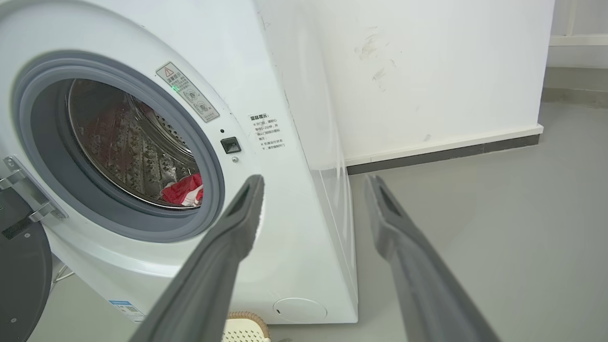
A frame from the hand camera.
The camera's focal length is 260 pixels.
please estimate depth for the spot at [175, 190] The depth is 27.8 inches.
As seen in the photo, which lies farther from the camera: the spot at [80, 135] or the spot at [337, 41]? The spot at [337, 41], I'd say.
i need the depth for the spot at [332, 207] About 18.0 inches from the camera.
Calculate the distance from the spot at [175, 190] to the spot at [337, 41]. Looks like 26.1 inches.
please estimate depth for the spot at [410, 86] 32.7 inches.
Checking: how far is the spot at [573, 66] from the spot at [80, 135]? Close to 72.0 inches.
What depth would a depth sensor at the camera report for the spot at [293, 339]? That's 23.1 inches.
